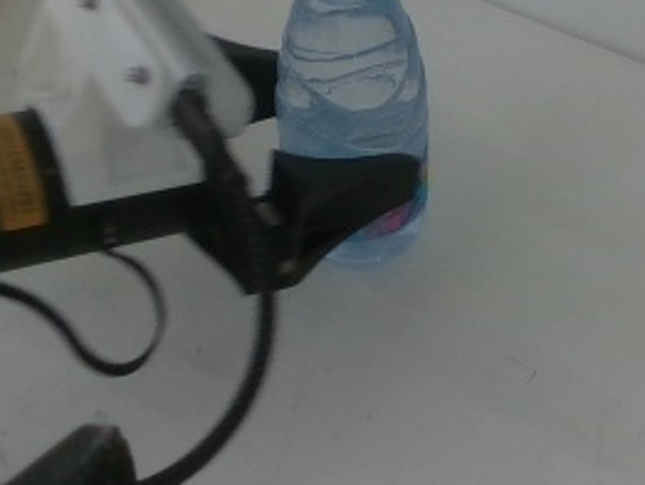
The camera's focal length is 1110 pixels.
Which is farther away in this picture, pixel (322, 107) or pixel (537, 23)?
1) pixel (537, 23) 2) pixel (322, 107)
1)

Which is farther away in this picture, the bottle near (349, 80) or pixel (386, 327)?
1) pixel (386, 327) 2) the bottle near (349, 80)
1)

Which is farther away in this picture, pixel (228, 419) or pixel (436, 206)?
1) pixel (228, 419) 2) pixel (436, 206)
2)

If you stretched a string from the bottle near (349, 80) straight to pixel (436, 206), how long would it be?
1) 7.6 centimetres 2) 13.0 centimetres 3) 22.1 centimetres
2)

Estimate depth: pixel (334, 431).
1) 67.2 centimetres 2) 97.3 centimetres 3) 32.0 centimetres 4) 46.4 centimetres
4)

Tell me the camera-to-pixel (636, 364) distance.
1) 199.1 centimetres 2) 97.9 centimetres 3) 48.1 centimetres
3)

